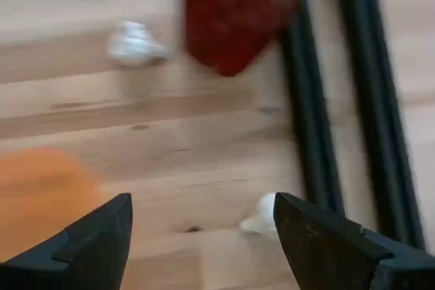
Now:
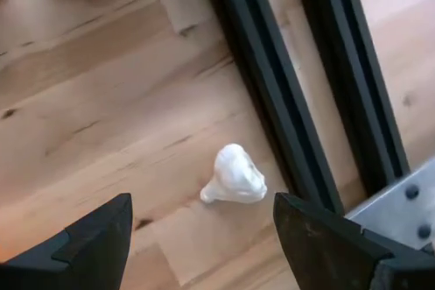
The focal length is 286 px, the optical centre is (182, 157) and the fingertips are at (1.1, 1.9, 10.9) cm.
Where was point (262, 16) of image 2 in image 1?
[319, 113]
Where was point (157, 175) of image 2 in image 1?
[214, 199]
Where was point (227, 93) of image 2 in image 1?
[283, 160]
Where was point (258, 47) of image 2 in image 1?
[313, 134]
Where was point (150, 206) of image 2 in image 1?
[202, 219]
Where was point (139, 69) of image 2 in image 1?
[226, 124]
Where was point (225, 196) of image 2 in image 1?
[259, 230]
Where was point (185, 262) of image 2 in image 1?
[213, 273]
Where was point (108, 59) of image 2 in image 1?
[210, 113]
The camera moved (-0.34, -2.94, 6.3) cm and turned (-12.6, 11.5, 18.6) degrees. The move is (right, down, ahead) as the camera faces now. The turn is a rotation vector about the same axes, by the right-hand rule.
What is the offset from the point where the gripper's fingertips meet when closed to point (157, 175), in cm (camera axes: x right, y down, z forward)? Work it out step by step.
Same point in image 1: (214, 199)
Lens distortion: small
With the camera's turn undone = (214, 199) rotated by (12.6, -11.5, -18.6) degrees = (159, 134)
Disparity in y = 134 - 175 = -41 px
Pixels from centre = 134 - 157 = -23 px
Depth = (focal length × move down - pixels from centre × move ahead) / disparity = (286 × (-2.94) - (-23) × 6.3) / (-41) = (-840.84 - (-144.9)) / (-41) = -695.94 / (-41) = 17.0 cm
Right of the camera = (x - centre x) × depth / focal length = (157 - 182) × 17.0 / 286 = -1.5 cm
Down from the camera = (y - centre y) × depth / focal length = (175 - 157) × 17.0 / 286 = 1.1 cm
Offset = (right, down, depth) - fingertips = (-1.5, 1.1, 17.0) - (1.1, 1.9, 10.9) = (-2.6, -0.8, 6.1) cm
Between the fingers? no
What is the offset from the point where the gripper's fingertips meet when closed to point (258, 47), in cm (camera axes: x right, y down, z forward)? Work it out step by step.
Same point in image 1: (313, 134)
Lens distortion: small
With the camera's turn undone = (313, 134) rotated by (12.6, -11.5, -18.6) degrees = (231, 41)
Disparity in x = 231 - 258 = -27 px
Pixels from centre = 231 - 182 = 49 px
Depth = (focal length × move right - pixels from centre × move ahead) / disparity = (286 × (-0.34) - 49 × 6.3) / (-27) = (-97.24 - 308.7) / (-27) = -405.94 / (-27) = 15.0 cm
Right of the camera = (x - centre x) × depth / focal length = (258 - 182) × 15.0 / 286 = 4.0 cm
Down from the camera = (y - centre y) × depth / focal length = (47 - 157) × 15.0 / 286 = -5.8 cm
Offset = (right, down, depth) - fingertips = (4.0, -5.8, 15.0) - (1.1, 1.9, 10.9) = (2.9, -7.7, 4.1) cm
Between the fingers? no
